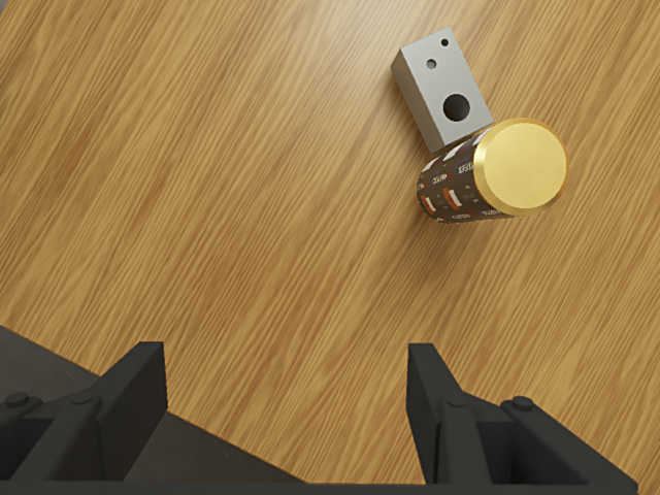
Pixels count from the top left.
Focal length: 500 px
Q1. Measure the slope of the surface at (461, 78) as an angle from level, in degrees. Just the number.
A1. 0

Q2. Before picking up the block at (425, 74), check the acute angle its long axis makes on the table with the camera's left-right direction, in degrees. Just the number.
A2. 64

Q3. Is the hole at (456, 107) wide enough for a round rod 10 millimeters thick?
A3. yes

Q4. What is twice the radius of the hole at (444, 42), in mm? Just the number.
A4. 6

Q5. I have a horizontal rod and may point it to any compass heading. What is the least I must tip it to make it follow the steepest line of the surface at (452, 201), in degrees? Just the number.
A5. 90

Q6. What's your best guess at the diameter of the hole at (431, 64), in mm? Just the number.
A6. 7

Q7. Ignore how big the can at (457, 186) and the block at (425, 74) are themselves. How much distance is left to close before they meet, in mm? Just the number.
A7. 5

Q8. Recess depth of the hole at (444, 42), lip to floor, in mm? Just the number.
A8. 8

